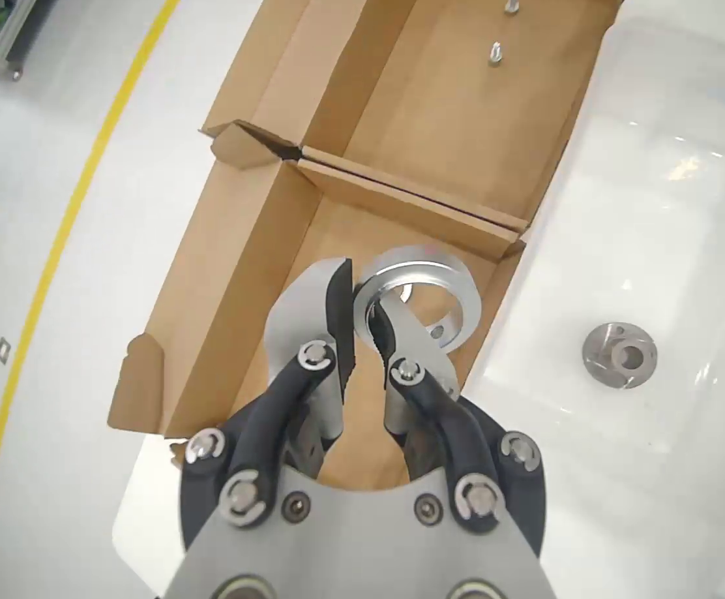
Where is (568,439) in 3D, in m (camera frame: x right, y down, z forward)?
(0.182, 0.124, 0.271)

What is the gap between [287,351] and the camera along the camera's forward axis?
0.09m

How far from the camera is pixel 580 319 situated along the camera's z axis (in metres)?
0.27

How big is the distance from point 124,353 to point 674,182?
1.69m

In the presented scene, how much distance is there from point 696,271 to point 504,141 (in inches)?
8.05

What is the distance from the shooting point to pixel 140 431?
31.5 centimetres

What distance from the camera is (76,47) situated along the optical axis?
152.7 cm

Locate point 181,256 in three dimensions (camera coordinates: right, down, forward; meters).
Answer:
(-0.287, -0.068, 0.486)

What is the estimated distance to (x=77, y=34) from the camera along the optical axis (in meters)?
1.54

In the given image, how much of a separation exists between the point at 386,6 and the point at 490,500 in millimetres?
416

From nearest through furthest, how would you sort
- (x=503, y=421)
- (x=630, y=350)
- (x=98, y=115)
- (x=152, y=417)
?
(x=630, y=350) < (x=503, y=421) < (x=152, y=417) < (x=98, y=115)

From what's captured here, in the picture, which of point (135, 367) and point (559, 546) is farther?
point (135, 367)

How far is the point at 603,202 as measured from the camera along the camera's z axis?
0.27 meters

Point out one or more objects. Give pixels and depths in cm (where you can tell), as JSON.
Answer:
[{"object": "metal ring", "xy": [466, 312]}, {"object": "tray", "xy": [673, 233], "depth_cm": 25.6}]

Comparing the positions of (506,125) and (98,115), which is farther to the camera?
(98,115)

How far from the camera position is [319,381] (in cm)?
8.4

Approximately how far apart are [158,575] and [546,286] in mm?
580

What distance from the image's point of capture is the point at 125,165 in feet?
4.48
